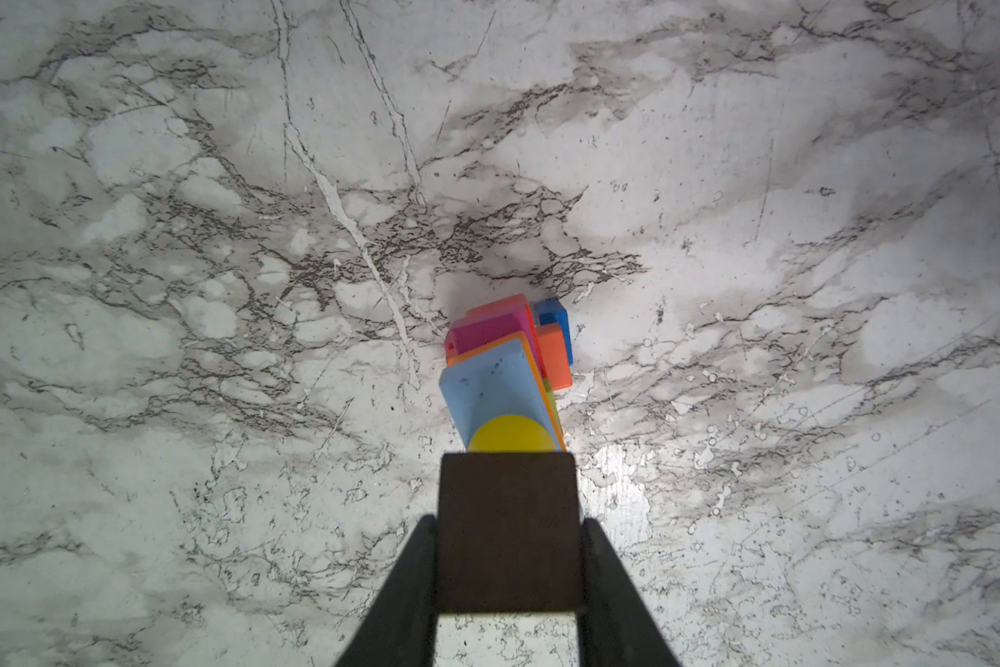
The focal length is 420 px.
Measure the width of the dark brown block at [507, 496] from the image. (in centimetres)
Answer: 2.9
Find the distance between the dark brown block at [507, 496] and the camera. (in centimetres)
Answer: 8.8
